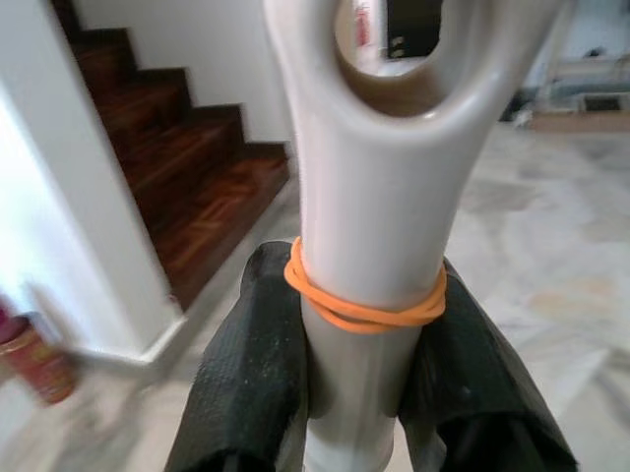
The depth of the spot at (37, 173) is 723 mm.
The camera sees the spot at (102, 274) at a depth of 821 mm.
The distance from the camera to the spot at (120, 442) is 864 mm.
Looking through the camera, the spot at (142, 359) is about 940 mm away.
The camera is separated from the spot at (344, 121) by 66 mm.
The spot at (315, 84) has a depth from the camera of 65 mm.
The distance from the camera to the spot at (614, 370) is 877 mm.
